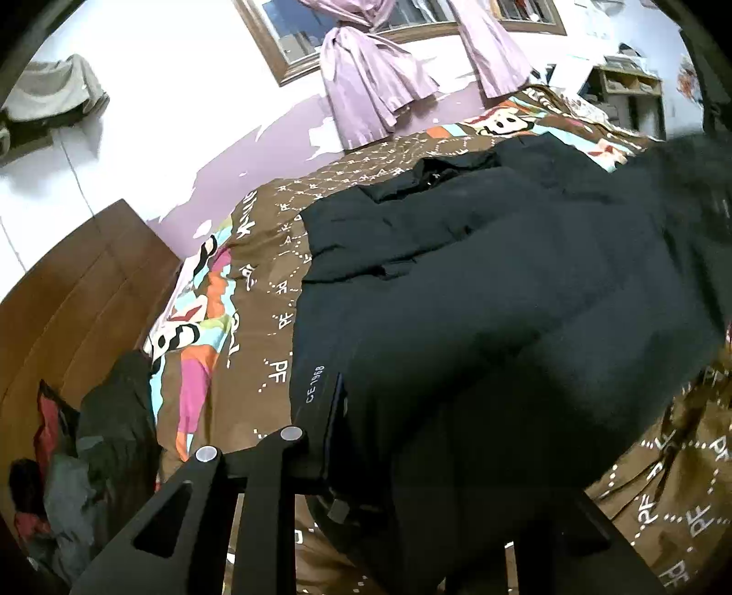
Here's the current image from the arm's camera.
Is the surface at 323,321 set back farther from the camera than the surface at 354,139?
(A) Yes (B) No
B
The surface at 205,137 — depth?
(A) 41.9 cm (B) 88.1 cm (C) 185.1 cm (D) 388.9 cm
B
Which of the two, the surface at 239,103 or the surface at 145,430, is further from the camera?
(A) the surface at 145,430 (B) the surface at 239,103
B
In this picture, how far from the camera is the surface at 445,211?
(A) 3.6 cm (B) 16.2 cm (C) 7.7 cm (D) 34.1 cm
D
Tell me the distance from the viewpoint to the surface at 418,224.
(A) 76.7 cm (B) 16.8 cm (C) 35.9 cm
C
